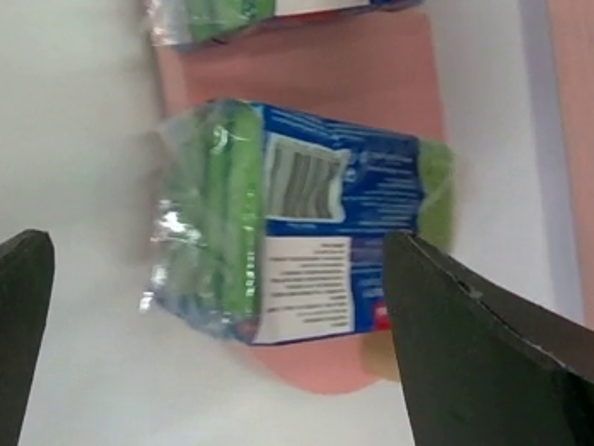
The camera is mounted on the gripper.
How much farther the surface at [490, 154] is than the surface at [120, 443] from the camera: 19.7 centimetres.
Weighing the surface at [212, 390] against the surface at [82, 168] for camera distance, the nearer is the surface at [82, 168].
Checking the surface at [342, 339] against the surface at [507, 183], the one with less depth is the surface at [342, 339].
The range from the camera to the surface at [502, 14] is 49.1 centimetres.
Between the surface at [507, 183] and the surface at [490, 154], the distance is 3.2 centimetres.
